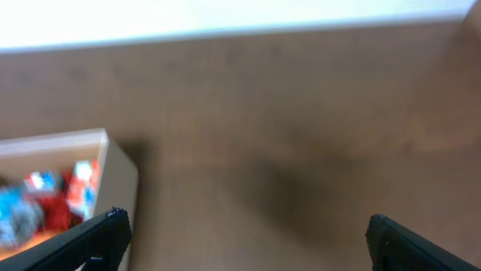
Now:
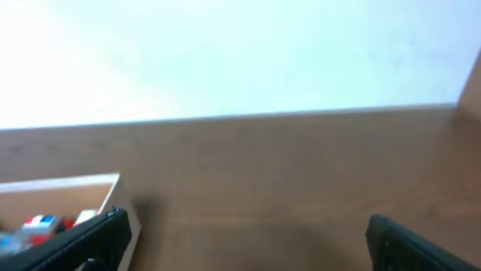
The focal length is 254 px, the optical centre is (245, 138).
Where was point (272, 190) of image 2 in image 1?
[261, 128]
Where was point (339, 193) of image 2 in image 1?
[325, 129]
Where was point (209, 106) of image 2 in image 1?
[190, 23]
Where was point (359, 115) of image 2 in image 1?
[357, 33]
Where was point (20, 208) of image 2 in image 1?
[15, 165]
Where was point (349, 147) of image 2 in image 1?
[341, 75]
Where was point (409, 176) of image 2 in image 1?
[395, 110]
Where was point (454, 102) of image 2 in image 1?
[464, 13]
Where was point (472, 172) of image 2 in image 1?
[455, 105]
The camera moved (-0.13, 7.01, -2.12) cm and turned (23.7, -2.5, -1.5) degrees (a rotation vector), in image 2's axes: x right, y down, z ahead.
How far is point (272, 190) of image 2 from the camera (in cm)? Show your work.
Match in image 1: (261, 128)
Lens distortion: small
Without the rotation = (261, 128) rotated by (-23.7, 2.5, 1.5) degrees = (273, 239)
Disparity in y = 239 - 190 = 49 px
Pixels from centre = 239 - 138 = 101 px
Depth = (focal length × move down - pixels from centre × move ahead) / disparity = (254 × 7.01 - 101 × (-2.12)) / 49 = (1780.54 - (-214.12)) / 49 = 1994.66 / 49 = 40.7 cm
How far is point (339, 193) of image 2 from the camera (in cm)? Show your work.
Match in image 1: (325, 129)
Lens distortion: small
Without the rotation = (325, 129) rotated by (-23.7, 2.5, 1.5) degrees = (343, 242)
Disparity in y = 242 - 193 = 49 px
Pixels from centre = 242 - 138 = 104 px
Depth = (focal length × move down - pixels from centre × move ahead) / disparity = (254 × 7.01 - 104 × (-2.12)) / 49 = (1780.54 - (-220.48)) / 49 = 2001.02 / 49 = 40.8 cm
